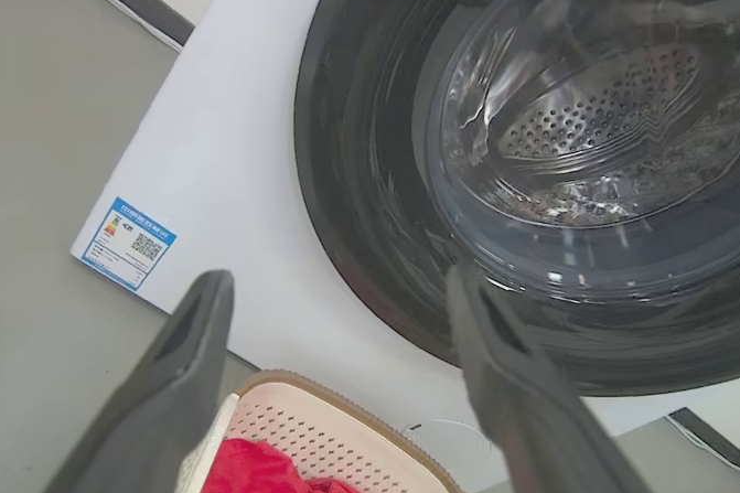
Based on the image, is the blue-edged label more than 100 millimeters across?
Answer: nope
Measured from the camera's view, what's the offset of the blue-edged label at pixel x=132, y=240 from the white appliance at pixel x=201, y=211 in left/right, up/down and forward/back? Report lengths in mm.
Answer: 81 millimeters to the left, 31 millimeters down and 39 millimeters forward
